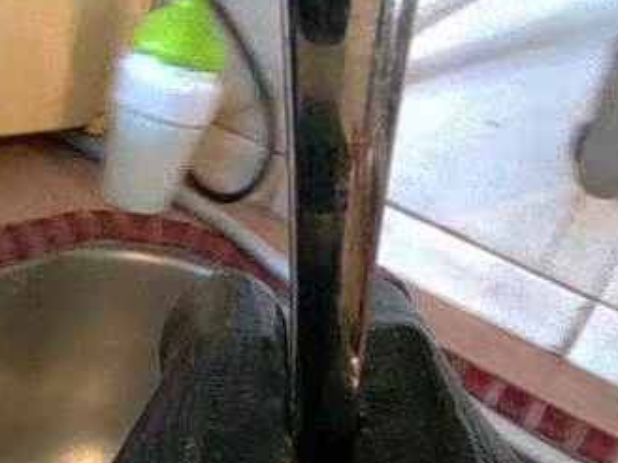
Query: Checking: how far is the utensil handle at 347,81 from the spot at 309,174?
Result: 0.8 cm
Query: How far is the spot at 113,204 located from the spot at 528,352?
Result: 23.5 cm
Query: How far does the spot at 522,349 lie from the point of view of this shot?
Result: 41.9 cm
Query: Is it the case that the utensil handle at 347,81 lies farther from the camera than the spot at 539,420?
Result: no
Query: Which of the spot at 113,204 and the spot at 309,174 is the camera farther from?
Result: the spot at 113,204
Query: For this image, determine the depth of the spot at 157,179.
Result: 39.3 cm
